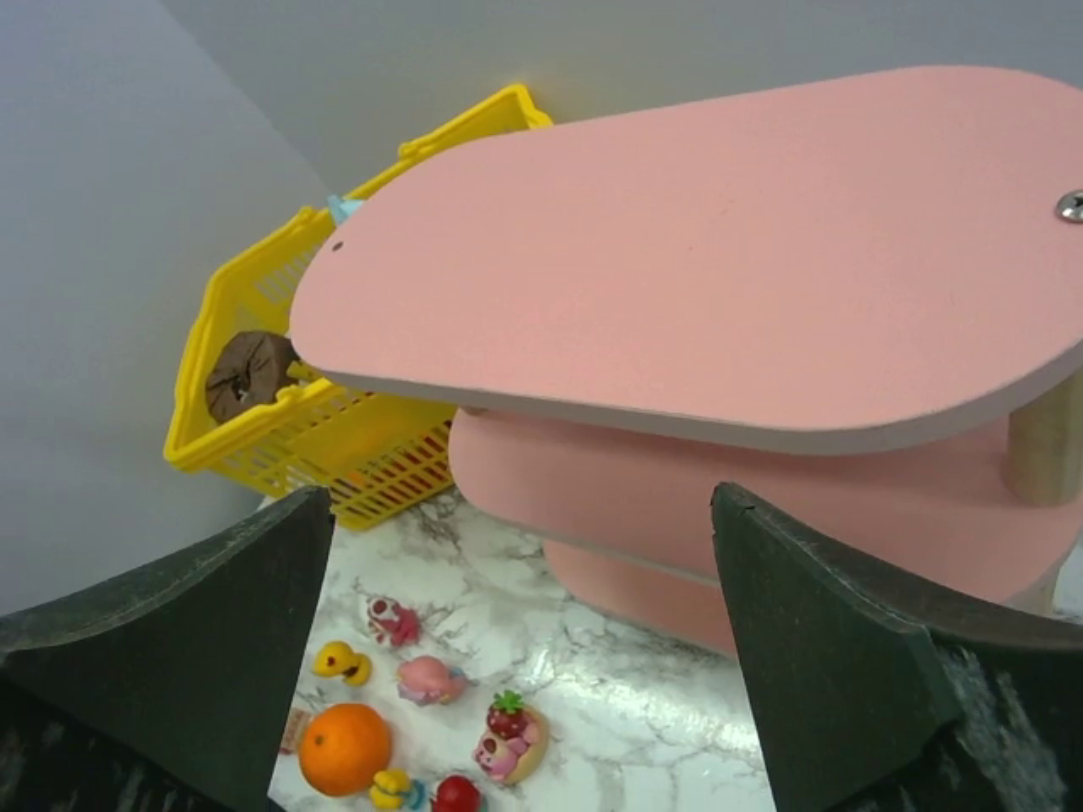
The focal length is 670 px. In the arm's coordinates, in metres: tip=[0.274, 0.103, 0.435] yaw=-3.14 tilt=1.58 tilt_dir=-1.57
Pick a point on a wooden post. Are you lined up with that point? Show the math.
Wooden post: at (1043, 474)
Spot straight below the gripper: (623, 606)
Offset right in the picture ≈ 0.153 m
Offset up in the picture ≈ 0.082 m
Picture right, in the arm's axes = (cos(yaw), sin(yaw)) = (cos(-3.14), sin(-3.14)) = (-1.000, -0.002)
Picture up, in the arm's axes = (-sin(yaw), cos(yaw)) = (0.002, -1.000)
Move = offset right × picture right + offset up × picture up = 0.153 × (-1.000, -0.002) + 0.082 × (0.002, -1.000) = (-0.153, -0.082) m
Goal = tip + move = (0.274, 0.103) + (-0.153, -0.082) = (0.121, 0.021) m
Distance to move = √((-0.153)² + (-0.082)²) = 0.174 m
Lined up (within 0.02 m)? 0.174 ≥ 0.02, so no
